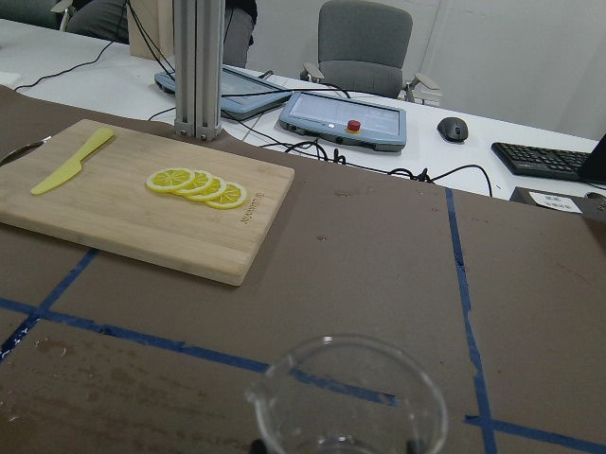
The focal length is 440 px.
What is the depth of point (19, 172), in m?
0.519
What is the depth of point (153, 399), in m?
0.337
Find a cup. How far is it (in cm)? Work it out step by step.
Location: (344, 392)
Endpoints: (246, 394), (440, 394)
Span in pixels = 440 − 246 = 194 px
True span ≈ 16.4 cm
Distance from the camera = focal length × true span ÷ span in pixels = 440 × 16.4 ÷ 194 = 37.2 cm
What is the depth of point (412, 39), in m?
2.332
